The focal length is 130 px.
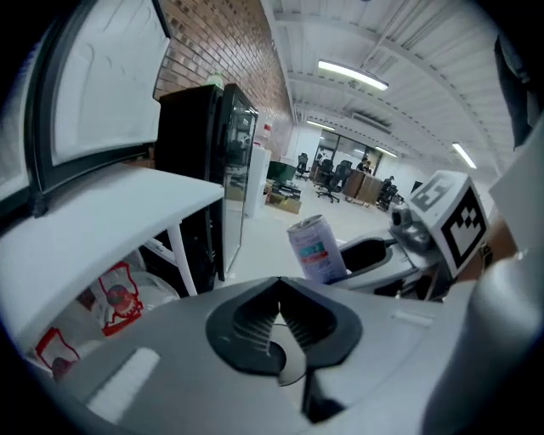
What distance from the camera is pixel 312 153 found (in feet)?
15.936

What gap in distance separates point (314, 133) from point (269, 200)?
4.278 m

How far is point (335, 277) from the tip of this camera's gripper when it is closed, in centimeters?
6.0

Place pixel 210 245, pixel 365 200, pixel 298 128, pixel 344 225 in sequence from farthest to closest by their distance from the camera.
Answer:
pixel 298 128, pixel 365 200, pixel 344 225, pixel 210 245

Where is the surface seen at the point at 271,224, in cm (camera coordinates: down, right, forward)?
(12.0, -4.9, 156.3)

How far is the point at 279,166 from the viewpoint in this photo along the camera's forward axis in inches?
99.25

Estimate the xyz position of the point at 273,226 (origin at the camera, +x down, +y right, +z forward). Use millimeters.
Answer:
(138, -27, 1528)

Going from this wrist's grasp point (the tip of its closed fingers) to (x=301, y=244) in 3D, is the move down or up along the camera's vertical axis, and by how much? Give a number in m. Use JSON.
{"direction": "up", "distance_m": 0.024}

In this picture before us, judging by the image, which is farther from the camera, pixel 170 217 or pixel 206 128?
pixel 206 128

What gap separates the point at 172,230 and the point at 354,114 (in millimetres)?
4735

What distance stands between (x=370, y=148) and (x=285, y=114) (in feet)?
12.975

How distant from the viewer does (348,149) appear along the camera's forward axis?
462.9 cm

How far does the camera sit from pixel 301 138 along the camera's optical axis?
470.4 cm

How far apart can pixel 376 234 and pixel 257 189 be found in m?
1.345

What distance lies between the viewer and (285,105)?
2.649 metres

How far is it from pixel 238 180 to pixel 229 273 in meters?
0.643

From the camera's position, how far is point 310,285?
89 mm

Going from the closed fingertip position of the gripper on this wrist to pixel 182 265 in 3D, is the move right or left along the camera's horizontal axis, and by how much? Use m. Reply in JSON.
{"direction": "left", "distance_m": 0.278}

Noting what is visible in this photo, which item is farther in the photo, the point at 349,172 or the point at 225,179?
the point at 349,172

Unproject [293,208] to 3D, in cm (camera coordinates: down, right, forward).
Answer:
(-10.0, 28.2, 197.4)

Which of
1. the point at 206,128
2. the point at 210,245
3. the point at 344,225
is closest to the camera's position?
the point at 206,128

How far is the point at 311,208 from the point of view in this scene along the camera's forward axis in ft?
7.901

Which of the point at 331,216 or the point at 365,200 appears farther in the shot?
the point at 365,200

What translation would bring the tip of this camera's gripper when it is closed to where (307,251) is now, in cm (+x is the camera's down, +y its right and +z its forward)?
(-1.7, 2.4, 1.6)

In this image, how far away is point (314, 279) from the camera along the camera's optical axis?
130mm

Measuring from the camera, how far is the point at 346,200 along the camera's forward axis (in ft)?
12.589

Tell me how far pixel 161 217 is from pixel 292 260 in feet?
3.645
